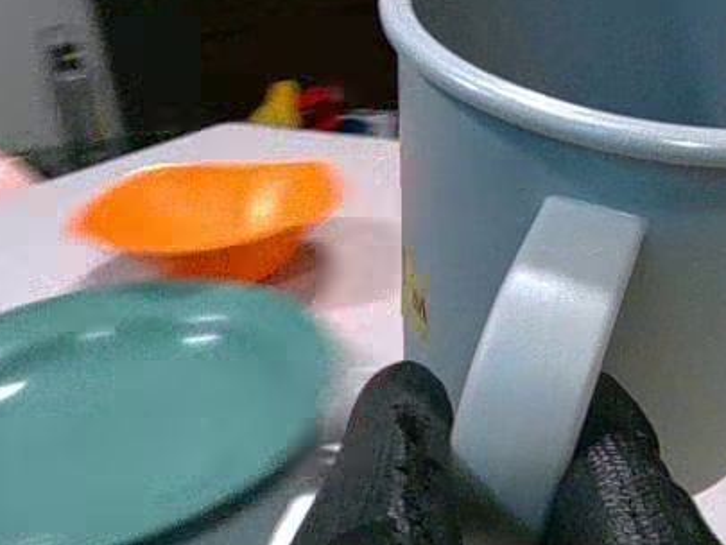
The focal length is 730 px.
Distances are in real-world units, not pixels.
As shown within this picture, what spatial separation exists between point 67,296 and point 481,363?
0.384 metres

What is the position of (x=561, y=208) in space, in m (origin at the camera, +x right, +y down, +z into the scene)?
(0.024, -0.008, 0.087)

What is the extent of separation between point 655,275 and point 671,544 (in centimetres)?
4.1

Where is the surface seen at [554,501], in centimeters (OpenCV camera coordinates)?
(1.8, 2.2, 6.7)

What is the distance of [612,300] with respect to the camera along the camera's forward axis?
73mm

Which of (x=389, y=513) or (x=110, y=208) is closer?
(x=389, y=513)

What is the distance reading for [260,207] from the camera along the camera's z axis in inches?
22.06

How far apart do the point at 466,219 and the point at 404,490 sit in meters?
0.049

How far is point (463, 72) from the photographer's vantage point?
89 mm

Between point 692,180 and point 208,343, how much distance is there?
33.4 cm

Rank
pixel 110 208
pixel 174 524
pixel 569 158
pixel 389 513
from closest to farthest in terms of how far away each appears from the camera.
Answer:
pixel 389 513, pixel 569 158, pixel 174 524, pixel 110 208

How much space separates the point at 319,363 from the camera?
1.118ft

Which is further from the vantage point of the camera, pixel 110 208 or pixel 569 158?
pixel 110 208

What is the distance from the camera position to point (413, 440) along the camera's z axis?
2.70 inches

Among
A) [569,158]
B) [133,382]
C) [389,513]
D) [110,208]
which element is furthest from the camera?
[110,208]

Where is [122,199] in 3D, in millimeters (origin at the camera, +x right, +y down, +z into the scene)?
(-170, -51, 539)

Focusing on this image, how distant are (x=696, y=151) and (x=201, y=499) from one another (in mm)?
238

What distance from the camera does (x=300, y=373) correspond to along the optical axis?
1.114 feet

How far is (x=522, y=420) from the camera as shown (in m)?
0.067

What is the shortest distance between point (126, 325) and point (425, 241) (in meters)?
0.319

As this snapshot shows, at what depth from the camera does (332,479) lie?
6.7 centimetres

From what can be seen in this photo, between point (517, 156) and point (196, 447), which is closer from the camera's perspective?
point (517, 156)

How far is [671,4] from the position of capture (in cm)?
14.2
